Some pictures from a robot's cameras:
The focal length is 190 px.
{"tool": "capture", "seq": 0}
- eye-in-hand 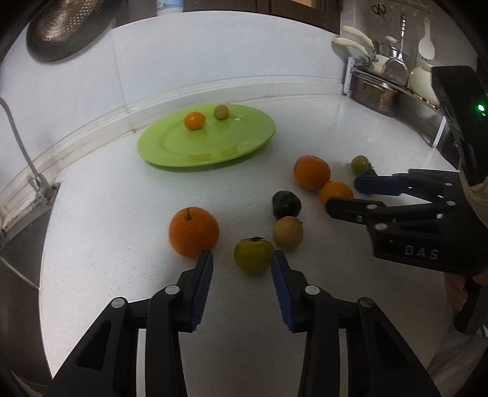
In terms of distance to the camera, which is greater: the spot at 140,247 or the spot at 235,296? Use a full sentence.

Seen from the camera, of the spot at 140,247 and the spot at 235,296 the further one is the spot at 140,247.

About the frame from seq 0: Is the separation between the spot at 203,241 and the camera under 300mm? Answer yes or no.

yes

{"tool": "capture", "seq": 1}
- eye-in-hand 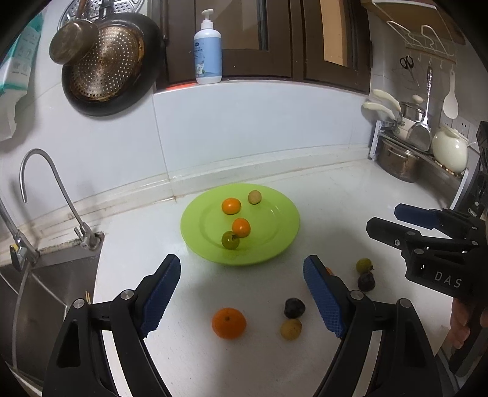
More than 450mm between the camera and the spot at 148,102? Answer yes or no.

no

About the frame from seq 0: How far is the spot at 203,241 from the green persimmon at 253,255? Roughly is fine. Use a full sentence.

As the crow flies, the spot at 203,241 to the green persimmon at 253,255 is 37mm.

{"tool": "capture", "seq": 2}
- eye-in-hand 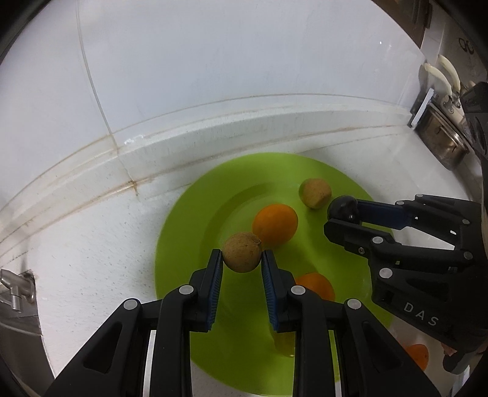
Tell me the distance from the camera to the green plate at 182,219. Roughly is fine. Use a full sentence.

The camera sees the green plate at 182,219 at a depth of 145mm.

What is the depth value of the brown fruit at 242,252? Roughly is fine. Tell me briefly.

The camera depth at the brown fruit at 242,252 is 107mm.

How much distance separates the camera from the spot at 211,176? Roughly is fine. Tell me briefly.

From the lens, the spot at 211,176 is about 167mm away.

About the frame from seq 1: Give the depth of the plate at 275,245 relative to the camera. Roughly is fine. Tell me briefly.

The camera is separated from the plate at 275,245 by 290mm.

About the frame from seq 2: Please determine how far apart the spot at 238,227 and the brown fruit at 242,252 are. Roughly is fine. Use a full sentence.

distance from the spot at 238,227 to the brown fruit at 242,252 is roughly 51mm

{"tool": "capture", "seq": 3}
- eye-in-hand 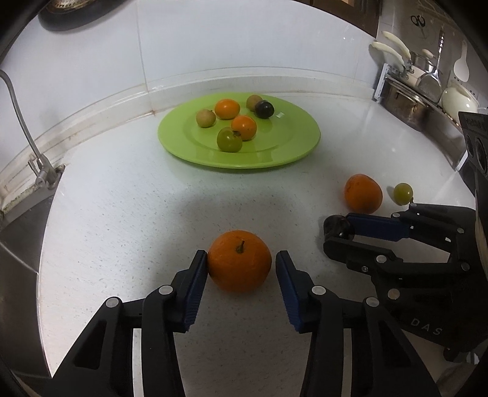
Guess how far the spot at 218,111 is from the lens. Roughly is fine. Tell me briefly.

The camera is separated from the spot at 218,111 by 241mm.

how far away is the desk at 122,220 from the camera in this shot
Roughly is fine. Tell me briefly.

From the lens, the desk at 122,220 is about 151mm away.

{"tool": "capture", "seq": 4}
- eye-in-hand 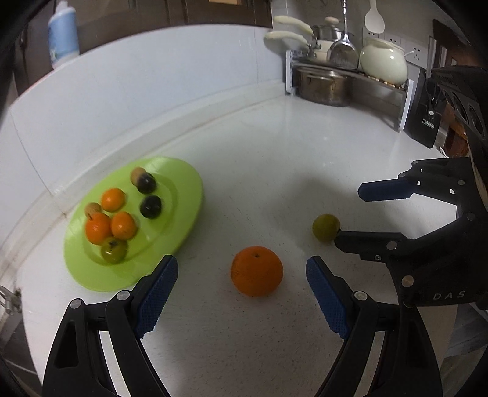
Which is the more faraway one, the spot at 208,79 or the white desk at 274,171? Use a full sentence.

Out of the spot at 208,79 and the white desk at 274,171, the one further from the camera is the spot at 208,79.

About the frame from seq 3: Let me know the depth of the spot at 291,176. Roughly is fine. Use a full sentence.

The estimated depth of the spot at 291,176 from the camera is 190mm.

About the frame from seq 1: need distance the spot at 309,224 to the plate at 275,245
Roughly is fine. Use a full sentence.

Measured point to point, the spot at 309,224 and the plate at 275,245 are 96mm apart.

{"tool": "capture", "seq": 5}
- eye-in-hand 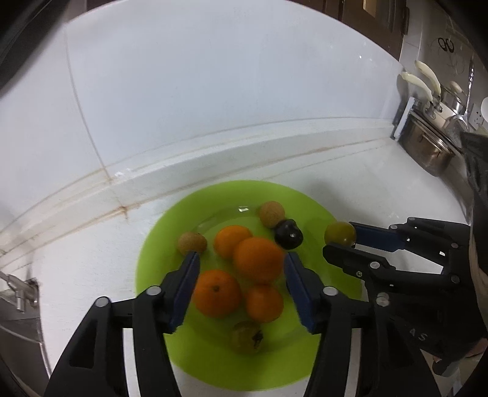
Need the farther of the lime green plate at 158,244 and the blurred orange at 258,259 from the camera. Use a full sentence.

Ranking the lime green plate at 158,244 and the blurred orange at 258,259 by depth, the farther comes out as the lime green plate.

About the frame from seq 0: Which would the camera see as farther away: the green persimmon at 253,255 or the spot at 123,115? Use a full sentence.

Of the green persimmon at 253,255 and the spot at 123,115, the one farther from the camera is the spot at 123,115.

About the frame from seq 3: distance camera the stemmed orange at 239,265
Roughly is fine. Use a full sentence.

The distance from the camera to the stemmed orange at 239,265 is 98mm.

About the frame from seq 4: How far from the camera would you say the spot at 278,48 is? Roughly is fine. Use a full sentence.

Seen from the camera, the spot at 278,48 lies at a depth of 431mm.

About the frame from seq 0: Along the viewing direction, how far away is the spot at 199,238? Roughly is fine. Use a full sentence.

From where the picture was taken, the spot at 199,238 is about 128mm away.

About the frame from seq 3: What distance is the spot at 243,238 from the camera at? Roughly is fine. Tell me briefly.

The camera is separated from the spot at 243,238 by 108mm.

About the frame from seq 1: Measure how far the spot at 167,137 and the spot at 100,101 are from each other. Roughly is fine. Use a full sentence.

The 3D distance between the spot at 167,137 and the spot at 100,101 comes to 173mm.

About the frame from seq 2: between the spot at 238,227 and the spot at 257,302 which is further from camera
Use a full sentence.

Given the spot at 238,227 and the spot at 257,302, the farther one from the lens is the spot at 238,227.

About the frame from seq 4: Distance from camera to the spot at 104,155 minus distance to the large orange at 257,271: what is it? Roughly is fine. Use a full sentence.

From the camera, the spot at 104,155 is more distant than the large orange at 257,271 by 139mm.

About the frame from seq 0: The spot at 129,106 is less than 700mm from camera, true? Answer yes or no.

yes

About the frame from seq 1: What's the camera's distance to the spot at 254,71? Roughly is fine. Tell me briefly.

The spot at 254,71 is at a depth of 390mm.

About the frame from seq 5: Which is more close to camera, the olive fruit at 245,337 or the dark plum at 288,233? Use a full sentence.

Between the olive fruit at 245,337 and the dark plum at 288,233, the lens is nearest to the olive fruit.

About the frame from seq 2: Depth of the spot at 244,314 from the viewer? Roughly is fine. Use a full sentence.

The spot at 244,314 has a depth from the camera of 120mm.

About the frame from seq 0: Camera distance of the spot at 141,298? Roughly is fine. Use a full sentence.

In camera coordinates, the spot at 141,298 has a depth of 120mm.

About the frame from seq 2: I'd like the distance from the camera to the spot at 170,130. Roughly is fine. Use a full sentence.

The range from the camera to the spot at 170,130 is 168mm.

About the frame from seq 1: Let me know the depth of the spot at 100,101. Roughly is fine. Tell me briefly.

The depth of the spot at 100,101 is 229mm.

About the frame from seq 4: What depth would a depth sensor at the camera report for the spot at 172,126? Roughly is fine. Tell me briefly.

The depth of the spot at 172,126 is 344mm.

